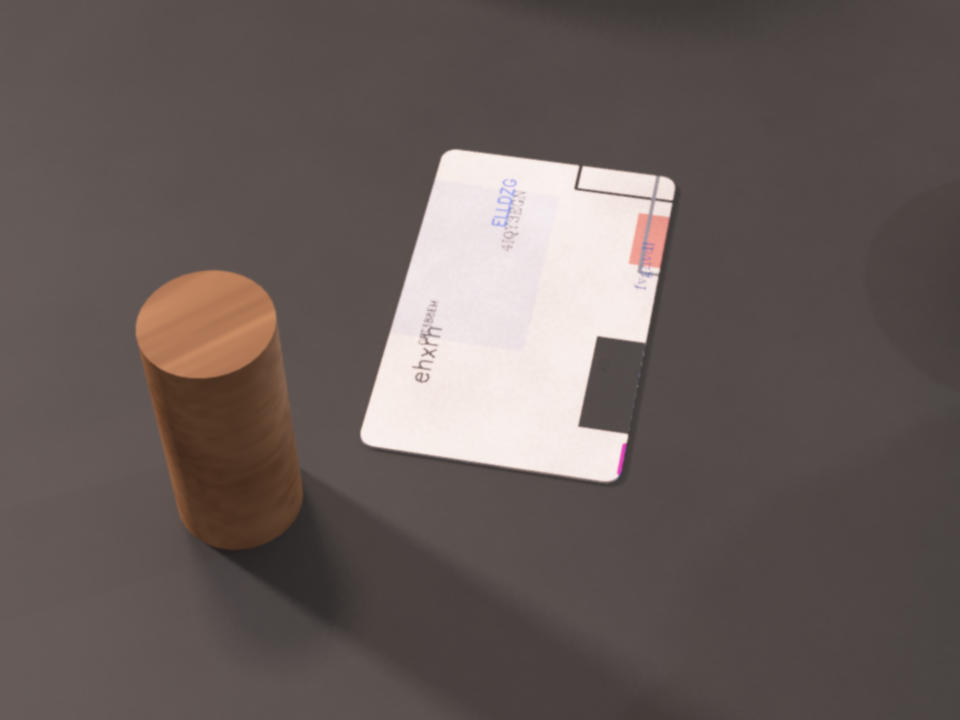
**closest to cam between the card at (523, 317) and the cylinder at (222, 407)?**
the cylinder

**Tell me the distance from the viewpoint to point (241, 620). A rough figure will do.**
0.38 m

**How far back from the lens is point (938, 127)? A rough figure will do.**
0.46 m

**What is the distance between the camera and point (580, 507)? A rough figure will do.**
0.39 m

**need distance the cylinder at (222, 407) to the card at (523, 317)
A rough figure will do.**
0.09 m

